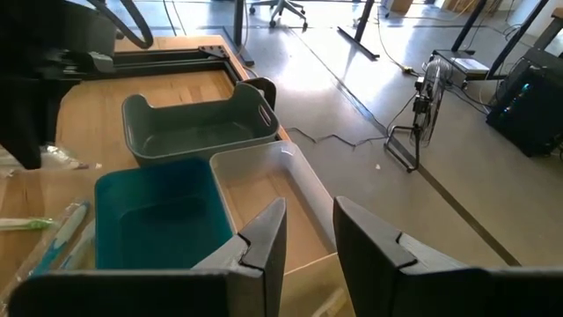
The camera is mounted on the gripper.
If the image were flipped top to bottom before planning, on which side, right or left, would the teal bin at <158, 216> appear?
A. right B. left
B. left

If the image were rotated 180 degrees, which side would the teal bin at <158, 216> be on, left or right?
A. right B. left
A. right

